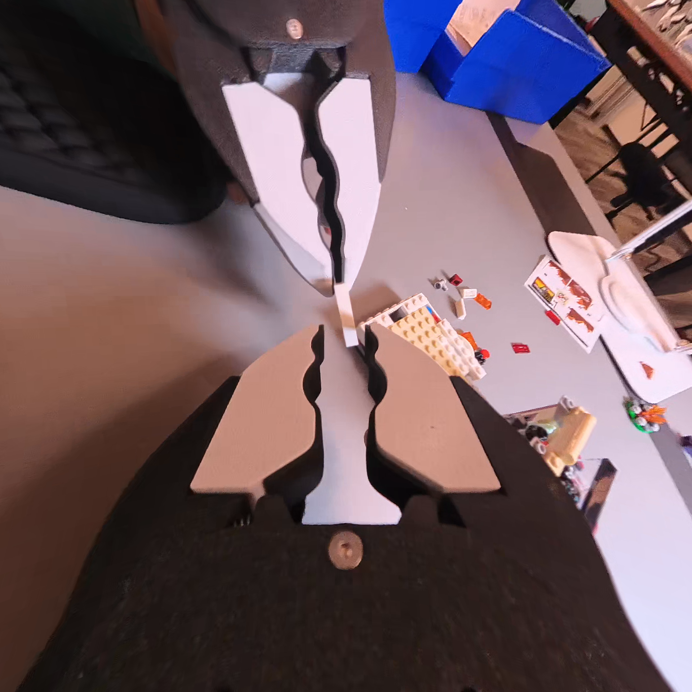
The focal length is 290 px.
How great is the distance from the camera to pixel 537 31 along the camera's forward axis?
35.4 centimetres

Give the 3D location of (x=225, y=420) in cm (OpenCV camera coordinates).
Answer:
(-3.3, 2.0, 7.9)

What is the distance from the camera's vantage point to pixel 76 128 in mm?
160

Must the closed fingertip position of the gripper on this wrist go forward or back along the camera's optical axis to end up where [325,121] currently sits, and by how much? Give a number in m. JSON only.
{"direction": "back", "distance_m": 0.019}

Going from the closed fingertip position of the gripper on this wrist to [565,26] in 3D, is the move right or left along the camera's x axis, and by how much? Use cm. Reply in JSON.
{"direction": "right", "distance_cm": 36.4}

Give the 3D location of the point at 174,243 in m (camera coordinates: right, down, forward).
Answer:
(-0.105, -0.062, 0.177)

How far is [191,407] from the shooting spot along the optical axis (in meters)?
0.15

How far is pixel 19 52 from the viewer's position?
0.16 meters

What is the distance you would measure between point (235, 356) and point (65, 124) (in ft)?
0.51

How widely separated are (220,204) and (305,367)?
161 millimetres

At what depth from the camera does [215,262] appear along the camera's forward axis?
0.18 meters

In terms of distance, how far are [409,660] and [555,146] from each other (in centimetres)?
72.5

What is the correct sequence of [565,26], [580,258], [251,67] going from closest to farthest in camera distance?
1. [251,67]
2. [580,258]
3. [565,26]

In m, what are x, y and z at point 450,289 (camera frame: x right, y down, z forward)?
(0.093, -0.050, 0.259)

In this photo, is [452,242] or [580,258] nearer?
[452,242]

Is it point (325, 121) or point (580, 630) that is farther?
point (325, 121)

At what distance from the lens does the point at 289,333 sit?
0.18 m

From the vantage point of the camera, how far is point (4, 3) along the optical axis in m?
0.17

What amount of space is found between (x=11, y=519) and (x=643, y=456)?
0.44 m

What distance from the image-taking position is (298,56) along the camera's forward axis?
119 millimetres

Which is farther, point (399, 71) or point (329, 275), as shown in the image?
point (399, 71)

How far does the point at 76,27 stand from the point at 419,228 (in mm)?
275

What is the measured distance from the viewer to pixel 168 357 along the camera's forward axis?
152mm

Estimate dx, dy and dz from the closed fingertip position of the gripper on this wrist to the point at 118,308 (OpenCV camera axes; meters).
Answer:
(-0.118, -0.011, 0.008)

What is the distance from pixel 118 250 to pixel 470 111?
0.51 m

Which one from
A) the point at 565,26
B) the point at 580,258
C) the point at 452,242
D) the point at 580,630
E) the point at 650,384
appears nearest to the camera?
the point at 580,630

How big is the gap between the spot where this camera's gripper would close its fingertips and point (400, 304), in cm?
7.2
